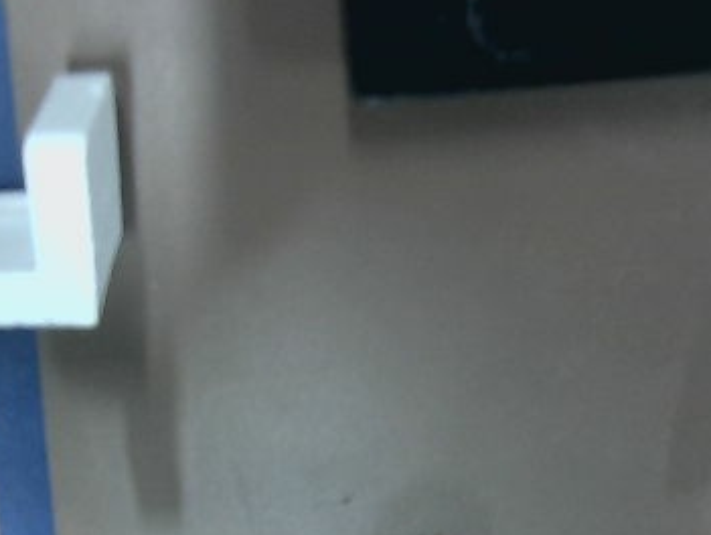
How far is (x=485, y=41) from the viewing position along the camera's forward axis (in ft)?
0.407

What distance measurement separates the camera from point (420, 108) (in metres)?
0.138

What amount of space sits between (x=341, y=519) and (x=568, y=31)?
9.2cm

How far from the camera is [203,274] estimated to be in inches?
5.77

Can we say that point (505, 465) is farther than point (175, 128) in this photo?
Yes

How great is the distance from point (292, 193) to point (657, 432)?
0.249ft

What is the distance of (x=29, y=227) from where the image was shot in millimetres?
131

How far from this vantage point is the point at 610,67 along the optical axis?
126 mm

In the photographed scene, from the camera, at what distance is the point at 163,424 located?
157 mm

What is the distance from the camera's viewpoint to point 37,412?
0.155 m

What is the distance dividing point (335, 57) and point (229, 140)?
0.063 ft

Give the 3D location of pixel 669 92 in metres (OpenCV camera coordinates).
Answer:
(0.045, -0.025, 0.139)

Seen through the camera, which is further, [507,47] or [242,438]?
[242,438]

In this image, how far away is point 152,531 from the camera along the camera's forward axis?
166 millimetres

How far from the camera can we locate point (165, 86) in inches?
5.32

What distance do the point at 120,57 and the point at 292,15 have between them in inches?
0.97

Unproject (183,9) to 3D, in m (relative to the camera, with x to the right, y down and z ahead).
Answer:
(-0.023, -0.035, 0.131)

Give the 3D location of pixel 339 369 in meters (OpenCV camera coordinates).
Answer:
(-0.003, 0.017, 0.154)

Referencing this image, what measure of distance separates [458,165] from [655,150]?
29 mm

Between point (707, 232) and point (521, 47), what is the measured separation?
46mm

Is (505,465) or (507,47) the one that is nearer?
(507,47)
